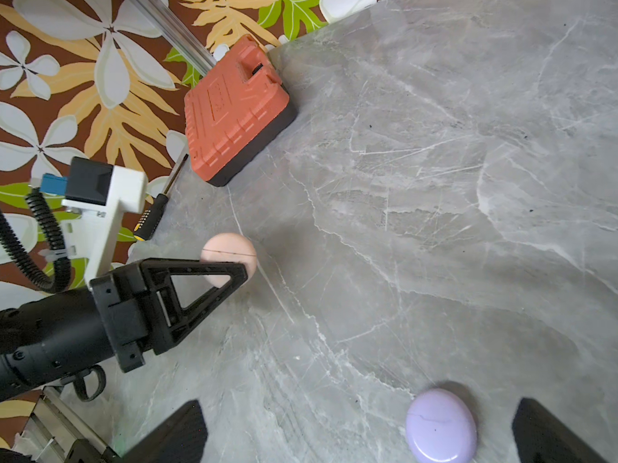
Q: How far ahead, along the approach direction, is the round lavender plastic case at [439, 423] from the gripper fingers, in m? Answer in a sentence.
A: For the fingertips to be even with the round lavender plastic case at [439, 423], the arm must advance 0.076 m.
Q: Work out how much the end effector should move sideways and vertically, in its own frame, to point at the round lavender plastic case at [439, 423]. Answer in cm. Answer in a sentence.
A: The in-plane displacement from the gripper axis to the round lavender plastic case at [439, 423] amounts to 5.8 cm right and 11.1 cm down.
